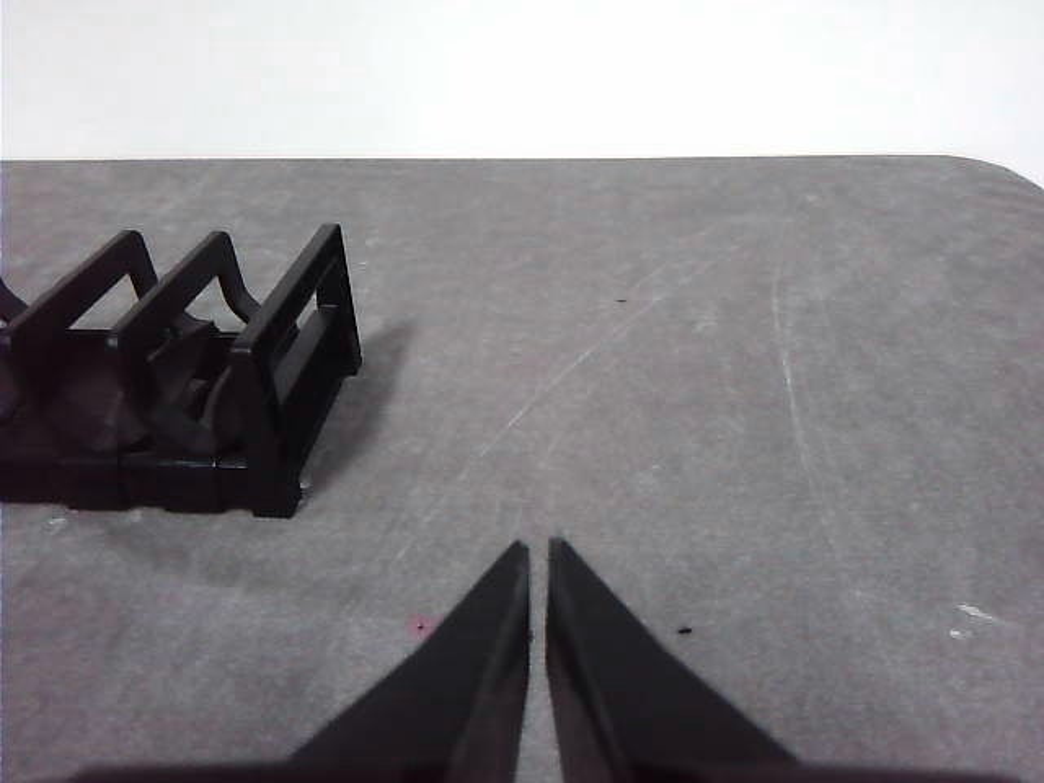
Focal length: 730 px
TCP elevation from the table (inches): 4.5
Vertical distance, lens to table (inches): 8.2
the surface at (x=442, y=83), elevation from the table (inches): 2.6
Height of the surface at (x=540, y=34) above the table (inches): 4.1
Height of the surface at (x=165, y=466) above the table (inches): 0.8
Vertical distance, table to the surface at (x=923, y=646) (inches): 0.0
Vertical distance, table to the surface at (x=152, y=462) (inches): 0.9
